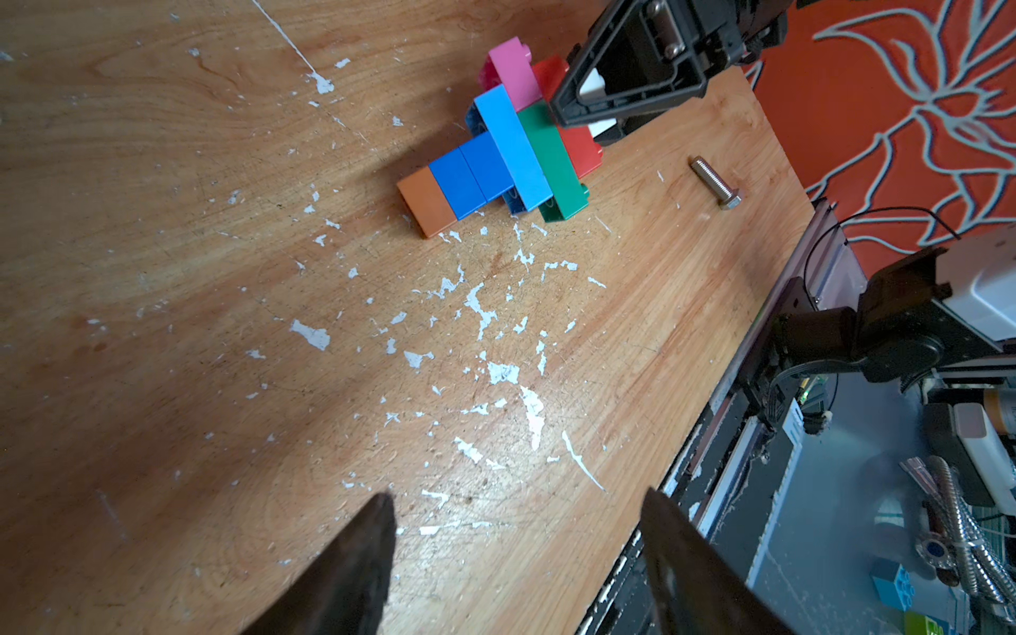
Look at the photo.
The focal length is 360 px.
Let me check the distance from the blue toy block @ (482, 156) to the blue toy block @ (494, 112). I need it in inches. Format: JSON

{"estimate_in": 1.0}

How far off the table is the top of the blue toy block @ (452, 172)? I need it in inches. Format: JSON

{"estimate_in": 1.2}

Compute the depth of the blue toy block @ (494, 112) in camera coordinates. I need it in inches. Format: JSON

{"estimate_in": 8.4}

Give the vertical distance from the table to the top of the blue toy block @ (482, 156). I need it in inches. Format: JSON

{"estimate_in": 1.5}

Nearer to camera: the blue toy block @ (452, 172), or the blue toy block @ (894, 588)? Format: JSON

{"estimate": "blue toy block @ (452, 172)"}

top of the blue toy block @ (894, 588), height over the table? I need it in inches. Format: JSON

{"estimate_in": 0.8}

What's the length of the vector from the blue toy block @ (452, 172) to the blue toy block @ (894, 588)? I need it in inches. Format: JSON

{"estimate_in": 24.0}

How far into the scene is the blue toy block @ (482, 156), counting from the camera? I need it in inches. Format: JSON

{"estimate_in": 8.4}

